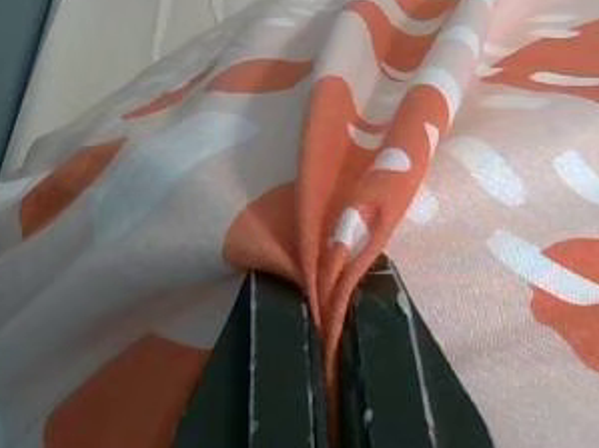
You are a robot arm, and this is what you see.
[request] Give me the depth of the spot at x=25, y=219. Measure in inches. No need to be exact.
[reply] About 8 in.
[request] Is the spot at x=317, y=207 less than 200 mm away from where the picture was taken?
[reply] Yes.
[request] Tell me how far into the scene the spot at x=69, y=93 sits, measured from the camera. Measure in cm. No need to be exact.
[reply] About 53 cm.
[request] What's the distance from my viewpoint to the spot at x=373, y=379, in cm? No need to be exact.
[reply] About 8 cm.
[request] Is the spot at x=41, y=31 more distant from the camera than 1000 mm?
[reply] No.
